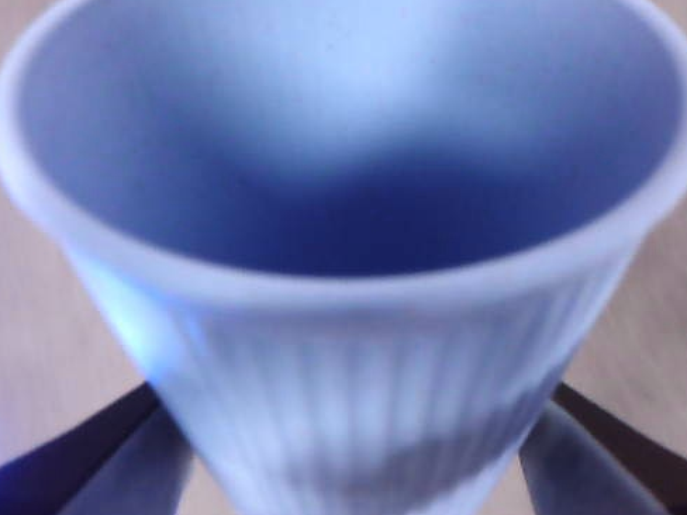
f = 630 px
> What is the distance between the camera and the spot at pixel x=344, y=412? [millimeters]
The depth is 69 millimeters.
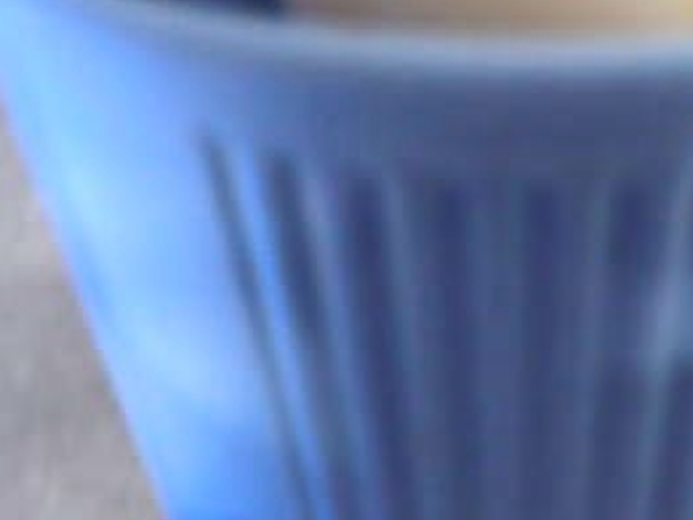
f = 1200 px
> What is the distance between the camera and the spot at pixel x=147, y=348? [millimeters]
The depth is 77 millimeters.
